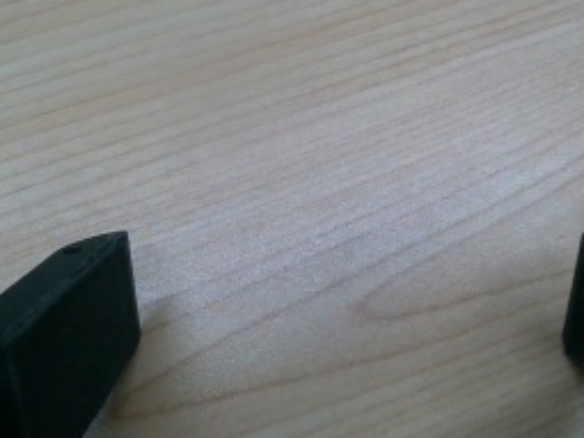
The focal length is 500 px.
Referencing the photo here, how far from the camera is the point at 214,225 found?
112 millimetres

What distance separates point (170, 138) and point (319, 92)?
0.040 meters

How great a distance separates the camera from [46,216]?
0.371 feet

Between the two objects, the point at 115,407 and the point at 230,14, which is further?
the point at 230,14

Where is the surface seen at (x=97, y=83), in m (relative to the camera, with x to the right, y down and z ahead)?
(-0.051, -0.035, 0.132)

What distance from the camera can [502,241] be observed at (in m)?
0.109

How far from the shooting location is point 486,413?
0.092m

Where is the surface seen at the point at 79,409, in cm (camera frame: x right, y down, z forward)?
(-3.1, 2.8, 7.2)

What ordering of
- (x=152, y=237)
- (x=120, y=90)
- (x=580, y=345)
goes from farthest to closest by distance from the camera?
(x=120, y=90)
(x=152, y=237)
(x=580, y=345)

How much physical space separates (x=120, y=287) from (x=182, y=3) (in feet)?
0.320

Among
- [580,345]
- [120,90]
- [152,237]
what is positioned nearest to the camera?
[580,345]

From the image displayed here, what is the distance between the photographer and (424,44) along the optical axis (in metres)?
0.138

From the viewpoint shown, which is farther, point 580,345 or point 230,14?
point 230,14

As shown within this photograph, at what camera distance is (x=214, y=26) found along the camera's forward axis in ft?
0.466

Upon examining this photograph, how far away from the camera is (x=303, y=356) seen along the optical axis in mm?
98

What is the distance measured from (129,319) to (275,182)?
0.152ft

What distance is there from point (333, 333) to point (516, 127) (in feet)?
0.233

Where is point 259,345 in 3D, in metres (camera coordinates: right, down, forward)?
(-0.006, 0.025, 0.099)

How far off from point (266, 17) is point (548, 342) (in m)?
0.111

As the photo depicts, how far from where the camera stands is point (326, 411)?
9.3cm

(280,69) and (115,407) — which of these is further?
(280,69)

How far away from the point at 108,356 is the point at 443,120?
94 millimetres

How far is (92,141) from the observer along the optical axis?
0.404 ft
